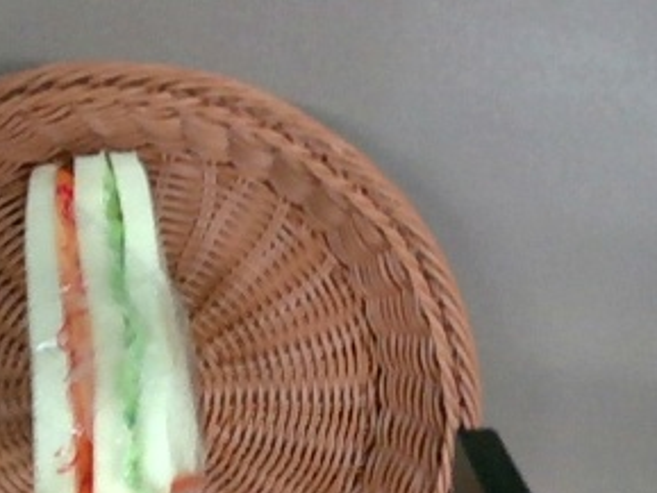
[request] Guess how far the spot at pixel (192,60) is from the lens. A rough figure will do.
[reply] about 39 cm
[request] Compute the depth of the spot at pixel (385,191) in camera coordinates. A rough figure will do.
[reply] about 35 cm
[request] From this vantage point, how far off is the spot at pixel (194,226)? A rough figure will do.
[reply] about 39 cm
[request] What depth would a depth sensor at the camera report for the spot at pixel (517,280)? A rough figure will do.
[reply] about 42 cm
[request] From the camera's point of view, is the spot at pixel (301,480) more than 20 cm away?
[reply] yep
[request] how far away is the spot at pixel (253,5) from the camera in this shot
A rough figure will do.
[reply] about 38 cm
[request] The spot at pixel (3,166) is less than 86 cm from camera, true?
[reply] yep
